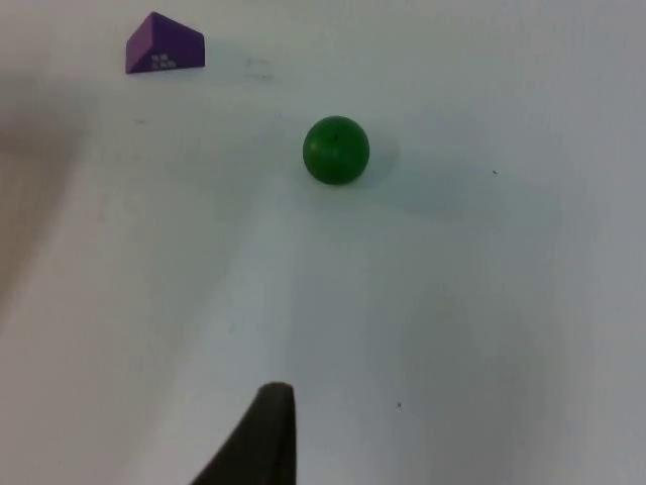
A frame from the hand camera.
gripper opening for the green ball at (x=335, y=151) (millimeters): 43
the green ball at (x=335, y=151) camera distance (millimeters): 388
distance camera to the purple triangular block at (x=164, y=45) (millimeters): 440
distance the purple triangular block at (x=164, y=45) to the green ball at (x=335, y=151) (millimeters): 156
